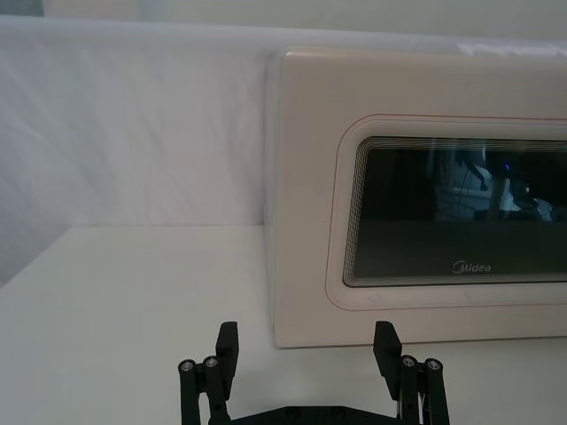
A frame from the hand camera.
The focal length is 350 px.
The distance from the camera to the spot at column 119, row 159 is 0.511 m.
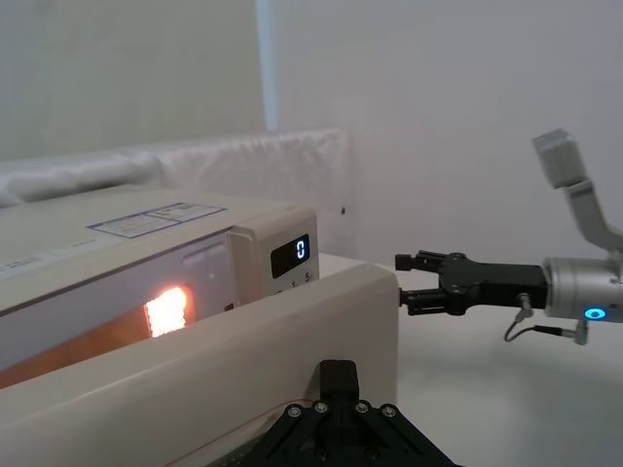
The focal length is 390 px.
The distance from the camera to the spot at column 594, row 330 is 0.561 m.
